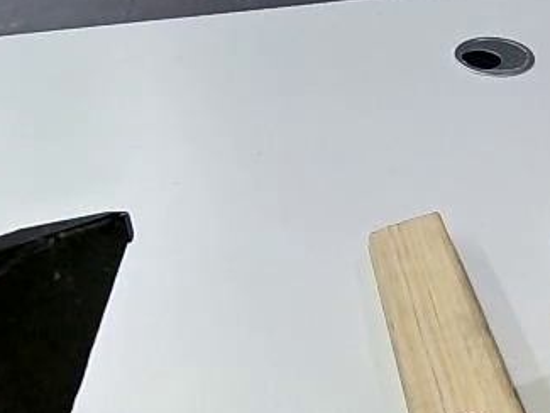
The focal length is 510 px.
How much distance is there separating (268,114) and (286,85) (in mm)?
37

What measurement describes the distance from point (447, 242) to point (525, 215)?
62 millimetres

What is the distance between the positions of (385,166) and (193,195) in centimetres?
10.9

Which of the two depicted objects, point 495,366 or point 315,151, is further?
point 315,151

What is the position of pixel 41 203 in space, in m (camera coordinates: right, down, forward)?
(-0.126, -0.002, 0.309)

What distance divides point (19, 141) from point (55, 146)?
2.6cm

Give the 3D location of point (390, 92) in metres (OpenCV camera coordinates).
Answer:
(0.079, -0.079, 0.345)

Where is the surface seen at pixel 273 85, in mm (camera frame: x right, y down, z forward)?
(-1, -87, 369)

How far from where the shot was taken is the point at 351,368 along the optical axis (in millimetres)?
209

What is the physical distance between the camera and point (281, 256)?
25.7 cm

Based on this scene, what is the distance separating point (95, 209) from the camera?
0.300m

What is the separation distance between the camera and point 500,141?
0.967 ft

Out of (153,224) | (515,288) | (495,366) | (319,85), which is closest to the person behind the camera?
(495,366)

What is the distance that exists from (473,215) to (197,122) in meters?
0.188

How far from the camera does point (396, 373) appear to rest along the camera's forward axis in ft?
0.668

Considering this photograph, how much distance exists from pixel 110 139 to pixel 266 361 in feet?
0.631

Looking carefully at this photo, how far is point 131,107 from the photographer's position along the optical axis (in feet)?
1.207

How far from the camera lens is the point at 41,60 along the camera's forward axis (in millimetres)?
430

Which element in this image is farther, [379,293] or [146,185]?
[146,185]

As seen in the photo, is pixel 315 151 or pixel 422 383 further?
pixel 315 151

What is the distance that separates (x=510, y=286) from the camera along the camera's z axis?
22.2 cm

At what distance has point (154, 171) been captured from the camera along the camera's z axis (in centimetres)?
31.6

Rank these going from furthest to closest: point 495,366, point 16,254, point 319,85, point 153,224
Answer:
1. point 319,85
2. point 153,224
3. point 495,366
4. point 16,254
